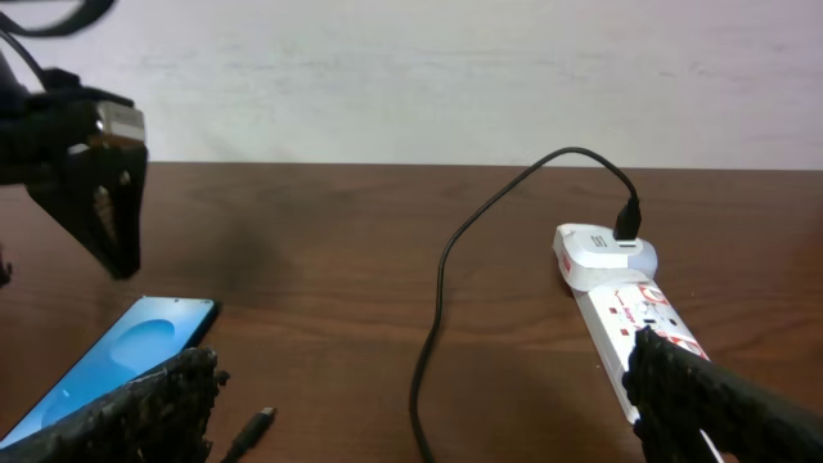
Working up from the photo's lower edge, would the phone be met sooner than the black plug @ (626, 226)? Yes
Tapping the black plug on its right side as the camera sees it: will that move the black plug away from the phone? No
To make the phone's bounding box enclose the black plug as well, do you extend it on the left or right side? Right
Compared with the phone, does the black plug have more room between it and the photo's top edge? No
